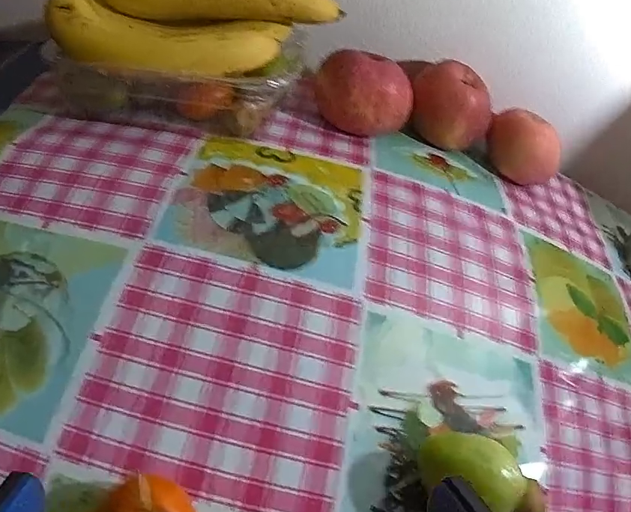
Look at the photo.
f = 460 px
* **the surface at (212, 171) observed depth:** 291 mm
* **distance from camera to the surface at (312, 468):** 186 mm
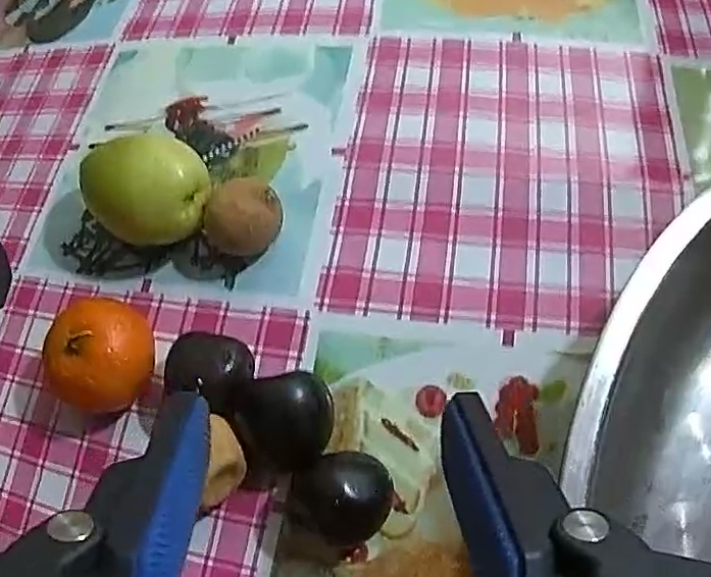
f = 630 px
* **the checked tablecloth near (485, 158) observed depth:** 214 mm
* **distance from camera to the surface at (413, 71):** 236 mm
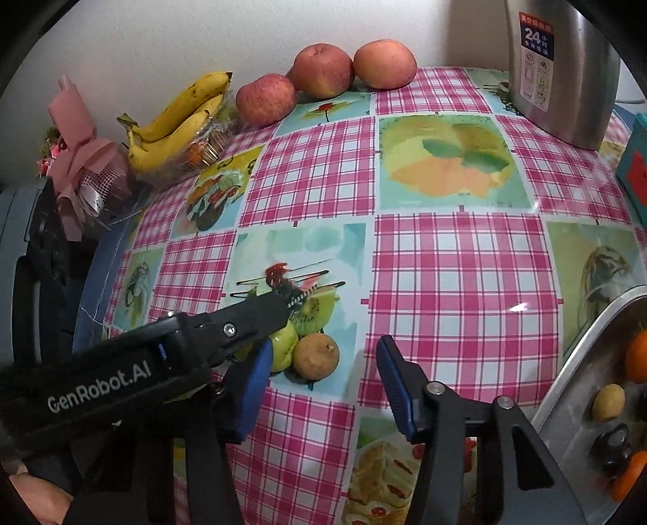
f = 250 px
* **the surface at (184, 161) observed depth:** 288 mm
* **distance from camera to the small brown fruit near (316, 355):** 128 mm
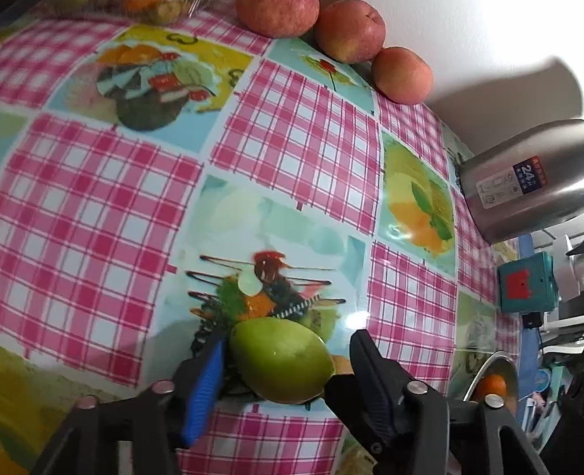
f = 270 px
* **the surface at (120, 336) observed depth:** 103 mm
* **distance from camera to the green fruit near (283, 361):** 103 mm
